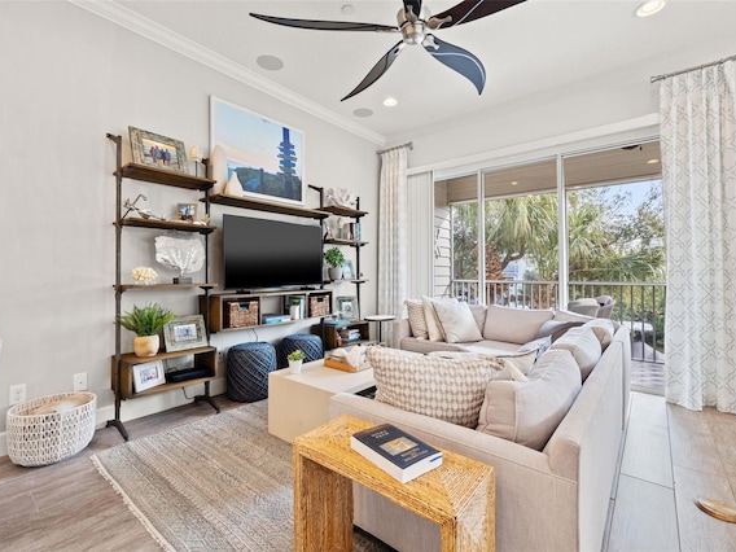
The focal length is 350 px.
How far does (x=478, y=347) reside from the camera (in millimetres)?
3190

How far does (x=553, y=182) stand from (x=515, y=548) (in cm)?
381

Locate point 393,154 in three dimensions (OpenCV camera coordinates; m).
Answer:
(0.34, -1.64, 4.79)

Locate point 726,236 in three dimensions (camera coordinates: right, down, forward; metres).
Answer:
(2.82, -0.31, 2.84)

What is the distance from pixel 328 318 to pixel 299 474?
2944 millimetres

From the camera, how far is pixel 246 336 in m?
3.32

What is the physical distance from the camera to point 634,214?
3650 mm

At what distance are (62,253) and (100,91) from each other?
1.16 m

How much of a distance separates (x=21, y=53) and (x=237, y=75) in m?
1.52

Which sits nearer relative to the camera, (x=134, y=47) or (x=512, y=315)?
(x=134, y=47)

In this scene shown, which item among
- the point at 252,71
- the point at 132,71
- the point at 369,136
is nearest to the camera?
the point at 132,71

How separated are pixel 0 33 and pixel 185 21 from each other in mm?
1100

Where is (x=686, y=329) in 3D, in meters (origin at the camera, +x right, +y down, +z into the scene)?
(2.61, 0.44, 2.96)

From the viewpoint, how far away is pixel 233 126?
3.22 metres

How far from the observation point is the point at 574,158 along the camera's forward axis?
3.82 metres

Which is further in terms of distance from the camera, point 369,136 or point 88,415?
point 369,136

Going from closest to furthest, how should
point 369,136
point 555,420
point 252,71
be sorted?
point 555,420
point 252,71
point 369,136

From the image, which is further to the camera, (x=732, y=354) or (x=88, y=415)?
(x=732, y=354)

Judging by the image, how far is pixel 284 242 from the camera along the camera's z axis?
3.51 metres

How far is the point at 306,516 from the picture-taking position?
3.81 feet

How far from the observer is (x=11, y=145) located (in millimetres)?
2092

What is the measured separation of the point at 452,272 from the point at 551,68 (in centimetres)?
243

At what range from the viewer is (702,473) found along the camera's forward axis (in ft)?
6.30
